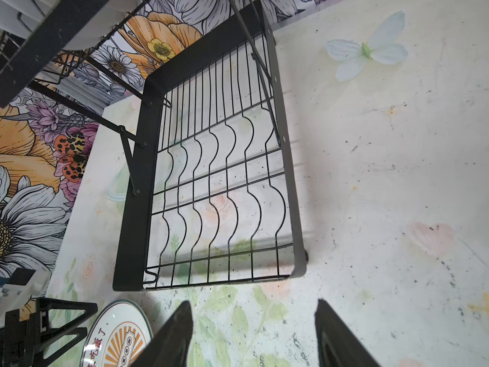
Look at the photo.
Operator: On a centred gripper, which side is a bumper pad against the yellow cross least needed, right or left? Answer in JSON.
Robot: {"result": "left"}
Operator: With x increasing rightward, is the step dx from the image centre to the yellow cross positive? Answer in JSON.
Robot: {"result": "yes"}
